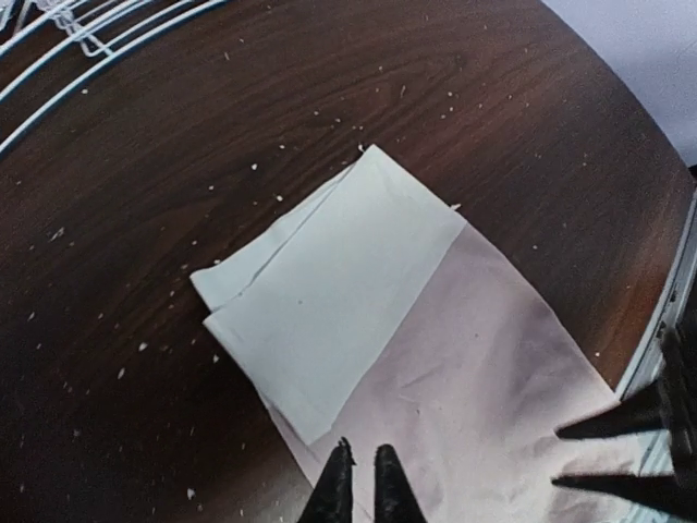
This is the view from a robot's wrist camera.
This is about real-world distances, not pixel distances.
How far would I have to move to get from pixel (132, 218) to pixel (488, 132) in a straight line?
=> 24.6 cm
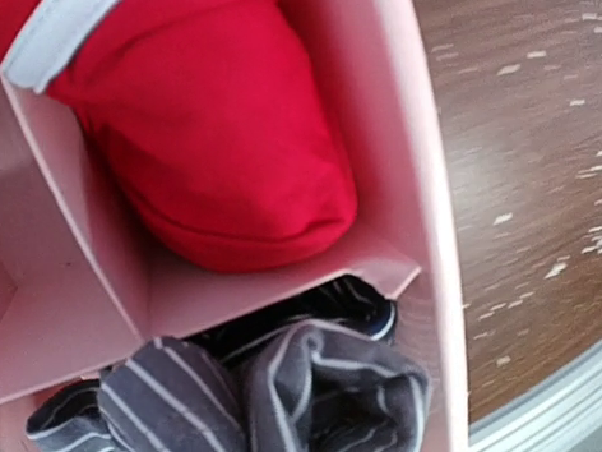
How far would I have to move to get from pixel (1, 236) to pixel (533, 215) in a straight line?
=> 23.5 cm
